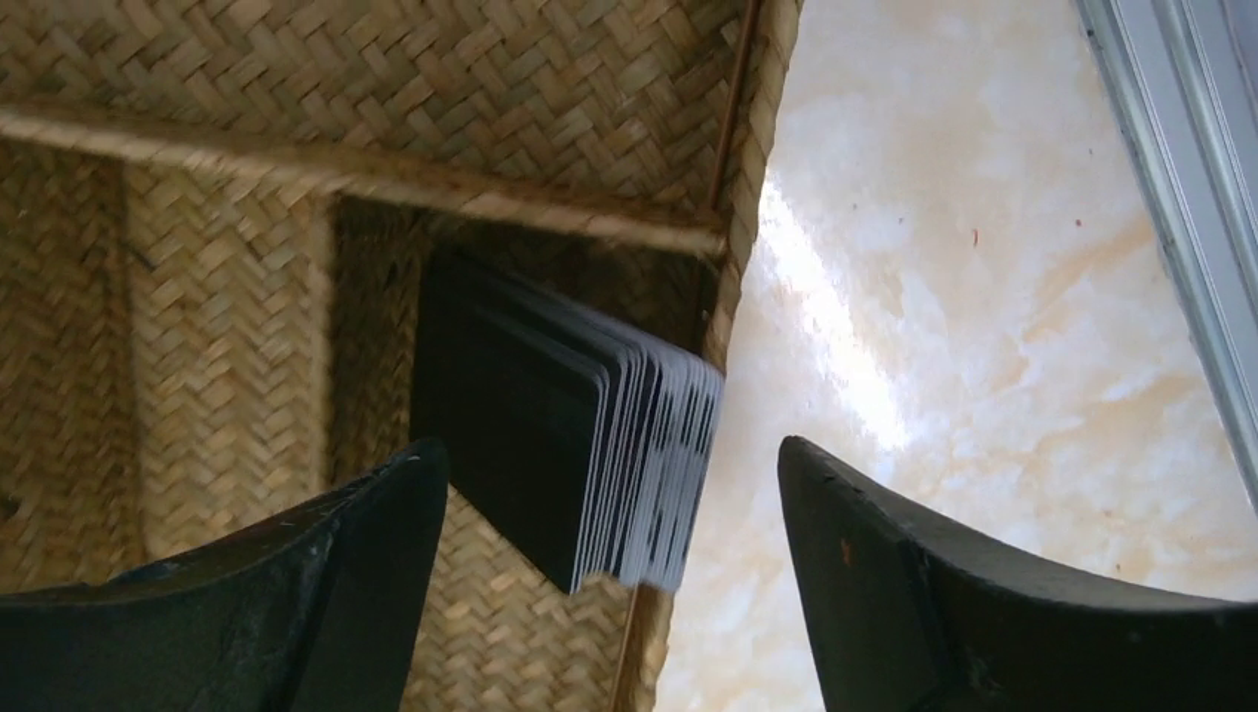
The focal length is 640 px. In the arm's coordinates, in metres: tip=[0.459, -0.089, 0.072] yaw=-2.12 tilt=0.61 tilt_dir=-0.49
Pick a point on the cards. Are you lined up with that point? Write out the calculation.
Cards: at (519, 430)
Going straight down, the gripper lands at: (612, 448)
Error right in the picture: about -0.021 m
Error up in the picture: about 0.005 m
Picture right, in the arm's axes = (cos(yaw), sin(yaw)) = (cos(-2.12), sin(-2.12)) = (-0.522, -0.853)
Picture up, in the arm's axes = (-sin(yaw), cos(yaw)) = (0.853, -0.522)
Move = error right * picture right + error up * picture up = -0.021 * (-0.522, -0.853) + 0.005 * (0.853, -0.522) = (0.015, 0.015) m
Target = tip + move = (0.459, -0.089) + (0.015, 0.015) = (0.474, -0.074) m
Distance to move = sqrt(0.015^2 + 0.015^2) = 0.021 m
Lined up (within 0.02 m)? 0.021 >= 0.02, so no
